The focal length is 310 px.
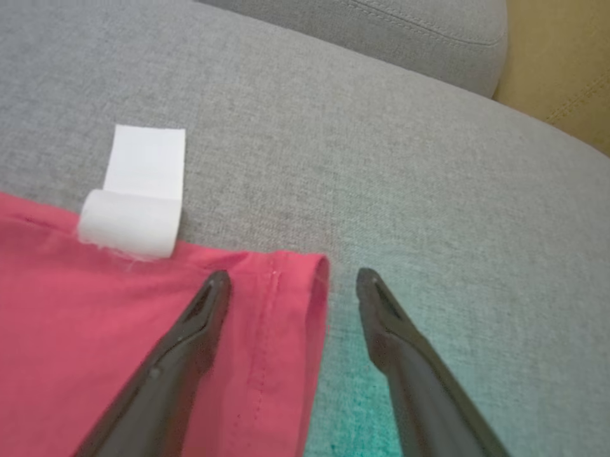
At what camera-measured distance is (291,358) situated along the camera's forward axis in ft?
0.281

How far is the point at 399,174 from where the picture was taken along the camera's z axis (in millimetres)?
151

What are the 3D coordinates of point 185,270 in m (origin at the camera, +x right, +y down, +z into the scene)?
(-0.037, 0.013, 0.094)

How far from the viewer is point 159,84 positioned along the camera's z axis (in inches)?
5.30

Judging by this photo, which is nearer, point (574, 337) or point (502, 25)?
point (574, 337)

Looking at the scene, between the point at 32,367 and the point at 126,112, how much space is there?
0.314ft

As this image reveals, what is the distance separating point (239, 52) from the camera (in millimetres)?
164

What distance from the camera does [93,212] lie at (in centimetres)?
8.8

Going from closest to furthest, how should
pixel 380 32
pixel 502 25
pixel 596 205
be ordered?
1. pixel 596 205
2. pixel 380 32
3. pixel 502 25

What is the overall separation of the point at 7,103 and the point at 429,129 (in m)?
0.190

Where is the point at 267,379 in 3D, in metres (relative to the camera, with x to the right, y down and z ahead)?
(-0.010, 0.043, 0.084)

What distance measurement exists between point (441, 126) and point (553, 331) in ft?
0.382

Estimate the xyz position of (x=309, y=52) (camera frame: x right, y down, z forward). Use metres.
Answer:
(0.002, -0.101, 0.187)

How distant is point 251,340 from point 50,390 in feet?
0.168

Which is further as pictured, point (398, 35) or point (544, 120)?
point (544, 120)

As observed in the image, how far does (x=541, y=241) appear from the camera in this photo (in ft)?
0.521

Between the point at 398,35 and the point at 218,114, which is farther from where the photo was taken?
the point at 398,35

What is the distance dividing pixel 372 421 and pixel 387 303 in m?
0.039

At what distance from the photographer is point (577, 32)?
0.986ft

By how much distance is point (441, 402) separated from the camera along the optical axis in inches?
2.33

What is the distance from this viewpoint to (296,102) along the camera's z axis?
15.5 centimetres

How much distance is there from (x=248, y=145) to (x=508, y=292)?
127 millimetres

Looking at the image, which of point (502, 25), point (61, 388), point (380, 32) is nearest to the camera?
point (61, 388)
